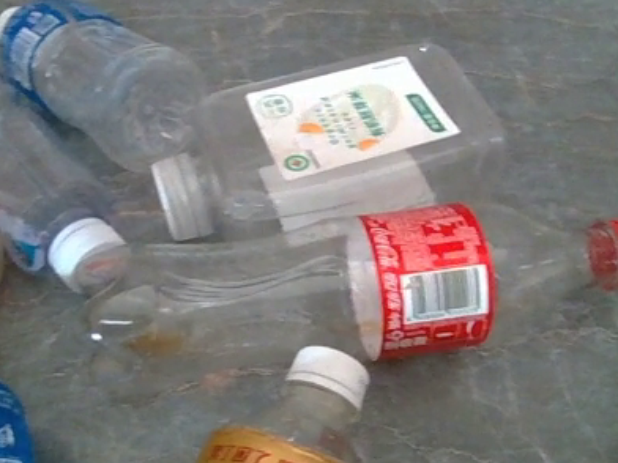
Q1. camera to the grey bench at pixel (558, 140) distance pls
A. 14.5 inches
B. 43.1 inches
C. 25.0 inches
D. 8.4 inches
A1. A.

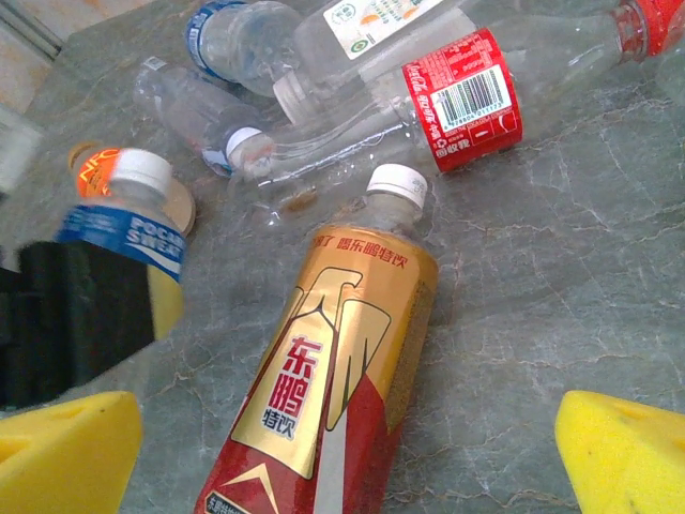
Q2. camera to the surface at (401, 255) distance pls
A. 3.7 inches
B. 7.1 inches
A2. B.

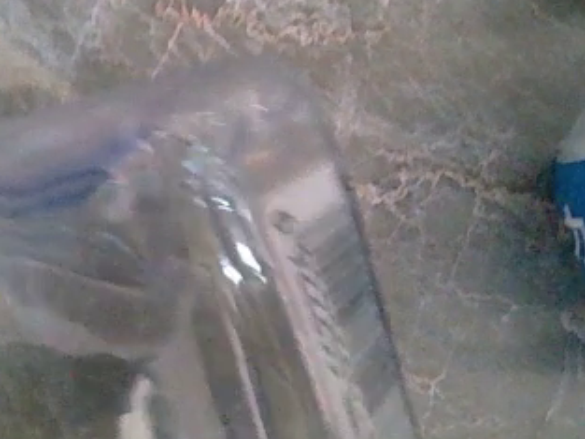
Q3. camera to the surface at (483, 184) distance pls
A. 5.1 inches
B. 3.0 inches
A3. A.

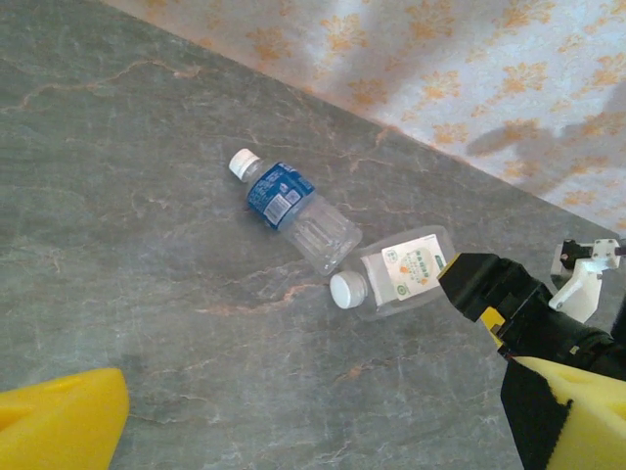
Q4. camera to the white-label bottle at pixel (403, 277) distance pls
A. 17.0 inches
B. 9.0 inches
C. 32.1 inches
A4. A.

